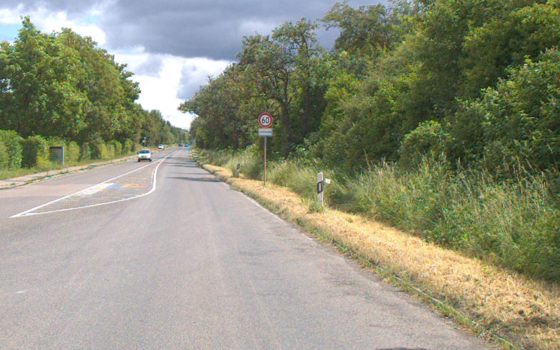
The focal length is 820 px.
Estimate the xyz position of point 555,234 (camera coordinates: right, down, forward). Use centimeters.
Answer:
(357, 73, 1095)

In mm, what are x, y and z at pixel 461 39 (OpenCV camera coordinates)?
(4958, -3537, 22699)

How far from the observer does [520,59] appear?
786 inches

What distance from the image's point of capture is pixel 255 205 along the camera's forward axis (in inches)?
926

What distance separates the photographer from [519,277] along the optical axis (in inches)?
421

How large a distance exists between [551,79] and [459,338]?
10060mm

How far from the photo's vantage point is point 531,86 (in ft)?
52.7

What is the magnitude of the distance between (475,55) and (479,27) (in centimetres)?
178

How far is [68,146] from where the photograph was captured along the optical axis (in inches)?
2988

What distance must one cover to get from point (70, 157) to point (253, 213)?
201 feet

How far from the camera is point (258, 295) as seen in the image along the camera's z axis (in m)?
8.90

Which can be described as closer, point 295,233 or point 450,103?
point 295,233

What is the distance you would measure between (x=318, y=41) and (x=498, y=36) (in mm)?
24454

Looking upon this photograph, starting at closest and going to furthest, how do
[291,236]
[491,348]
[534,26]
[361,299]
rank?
1. [491,348]
2. [361,299]
3. [291,236]
4. [534,26]

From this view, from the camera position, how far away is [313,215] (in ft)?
56.9

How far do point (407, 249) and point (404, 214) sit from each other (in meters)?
5.45

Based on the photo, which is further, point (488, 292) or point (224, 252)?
point (224, 252)

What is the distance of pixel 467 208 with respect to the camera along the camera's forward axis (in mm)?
14192

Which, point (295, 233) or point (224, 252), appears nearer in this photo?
point (224, 252)

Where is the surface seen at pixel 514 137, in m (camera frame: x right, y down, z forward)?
(4.46, -0.68, 15.94)

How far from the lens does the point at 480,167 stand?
1701 centimetres

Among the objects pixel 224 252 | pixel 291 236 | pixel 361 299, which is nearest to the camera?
pixel 361 299

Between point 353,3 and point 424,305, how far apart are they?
42.3 metres
